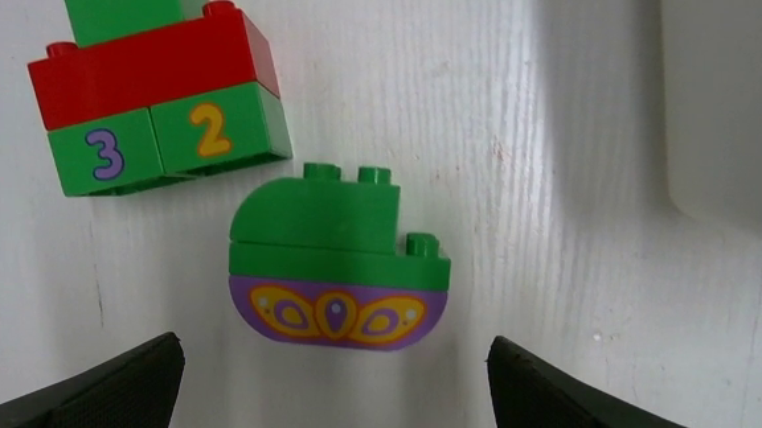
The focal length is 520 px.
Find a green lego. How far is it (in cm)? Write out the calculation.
Location: (225, 130)
Edges: (159, 144), (283, 116)
Size in the image = √((283 - 159)² + (144 - 116)²) = 127 px
Physical size ≈ 3.8 cm
Distance = focal length × physical size / size in the image = 520 × 3.8 / 127 = 15.6 cm
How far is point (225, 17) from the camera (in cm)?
13.9
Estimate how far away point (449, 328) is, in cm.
18.0
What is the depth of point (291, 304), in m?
0.150
